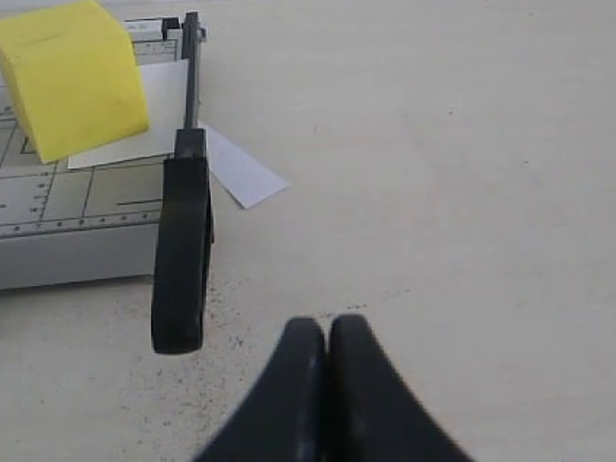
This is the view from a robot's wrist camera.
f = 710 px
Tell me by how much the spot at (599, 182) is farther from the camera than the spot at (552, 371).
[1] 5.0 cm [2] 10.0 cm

2

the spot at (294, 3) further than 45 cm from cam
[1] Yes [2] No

1

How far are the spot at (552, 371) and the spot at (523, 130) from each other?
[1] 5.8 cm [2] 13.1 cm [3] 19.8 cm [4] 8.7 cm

3

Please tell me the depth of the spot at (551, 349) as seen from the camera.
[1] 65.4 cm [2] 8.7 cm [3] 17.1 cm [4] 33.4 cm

4

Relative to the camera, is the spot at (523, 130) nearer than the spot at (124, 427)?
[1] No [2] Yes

1

